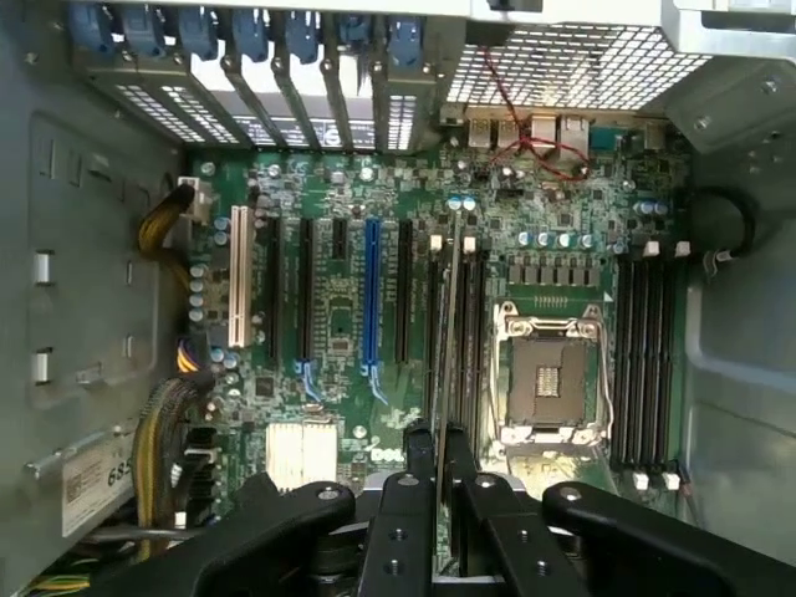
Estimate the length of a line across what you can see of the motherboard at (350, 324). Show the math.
Actual size ≈ 27.6 cm
Opposite edges: (188, 333), (616, 310)
Size in pixels = √((616 − 188)² + (333 − 310)²) = 429 px
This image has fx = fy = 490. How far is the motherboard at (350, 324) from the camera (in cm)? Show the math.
Distance from the camera = focal length × actual size / size in pixels = 490 × 27.6 / 429 = 31.5 cm
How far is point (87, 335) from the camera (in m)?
0.220
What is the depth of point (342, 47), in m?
0.203
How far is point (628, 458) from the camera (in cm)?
32.0
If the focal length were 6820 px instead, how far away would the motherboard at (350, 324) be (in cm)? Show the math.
Distance from the camera = focal length × actual size / size in pixels = 6820 × 27.6 / 429 = 438.8 cm
